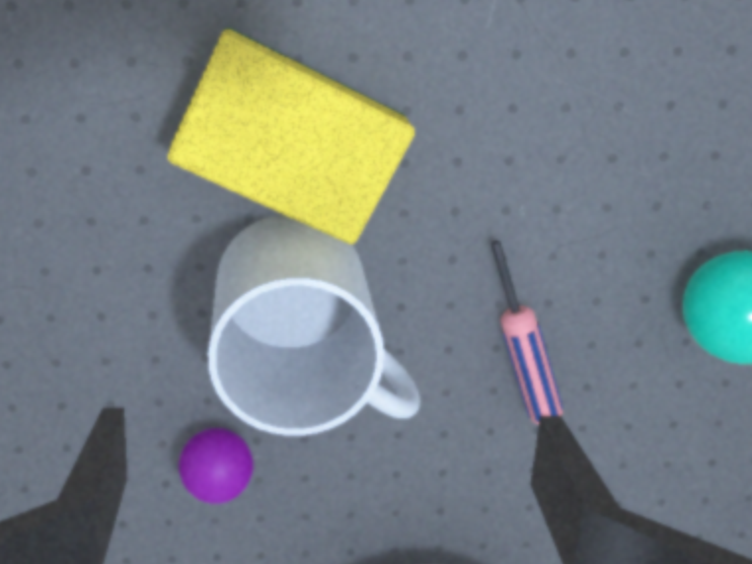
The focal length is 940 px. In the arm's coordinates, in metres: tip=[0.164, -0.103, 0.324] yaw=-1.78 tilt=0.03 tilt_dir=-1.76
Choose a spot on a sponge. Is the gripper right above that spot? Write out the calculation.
Sponge: pixel (291, 137)
Spot straight below the gripper: (289, 125)
Error right in the image ≈ 0.001 m
Error up in the image ≈ -0.005 m
Image right, in the arm's axes = (cos(yaw), sin(yaw)) = (cos(-1.78), sin(-1.78)) = (-0.208, -0.978)
Image up, in the arm's axes = (-sin(yaw), cos(yaw)) = (0.978, -0.208)
Move = error right * image right + error up * image up = 0.001 * (-0.208, -0.978) + (-0.005) * (0.978, -0.208) = (-0.005, 0.000) m
Goal = tip + move = (0.164, -0.103) + (-0.005, 0.000) = (0.159, -0.103) m
Distance to move = sqrt((-0.005)^2 + 0.000^2) = 0.005 m
Lined up (within 0.02 m)? 0.005 < 0.02, so yes
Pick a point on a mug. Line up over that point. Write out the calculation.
Mug: pixel (299, 332)
Spot straight below the gripper: (289, 125)
Error right in the image ≈ 0.008 m
Error up in the image ≈ -0.116 m
Image right, in the arm's axes = (cos(yaw), sin(yaw)) = (cos(-1.78), sin(-1.78)) = (-0.208, -0.978)
Image up, in the arm's axes = (-sin(yaw), cos(yaw)) = (0.978, -0.208)
Move = error right * image right + error up * image up = 0.008 * (-0.208, -0.978) + (-0.116) * (0.978, -0.208) = (-0.115, 0.016) m
Goal = tip + move = (0.164, -0.103) + (-0.115, 0.016) = (0.049, -0.087) m
Distance to move = sqrt((-0.115)^2 + 0.016^2) = 0.116 m
Lined up already (within 0.02 m)? 0.116 >= 0.02, so no
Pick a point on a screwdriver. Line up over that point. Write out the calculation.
Screwdriver: pixel (527, 350)
Spot straight below the gripper: (289, 125)
Error right in the image ≈ 0.127 m
Error up in the image ≈ -0.118 m
Image right, in the arm's axes = (cos(yaw), sin(yaw)) = (cos(-1.78), sin(-1.78)) = (-0.208, -0.978)
Image up, in the arm's axes = (-sin(yaw), cos(yaw)) = (0.978, -0.208)
Move = error right * image right + error up * image up = 0.127 * (-0.208, -0.978) + (-0.118) * (0.978, -0.208) = (-0.142, -0.100) m
Goal = tip + move = (0.164, -0.103) + (-0.142, -0.100) = (0.022, -0.203) m
Distance to move = sqrt((-0.142)^2 + (-0.100)^2) = 0.174 m
Lined up already (within 0.02 m)? 0.174 >= 0.02, so no
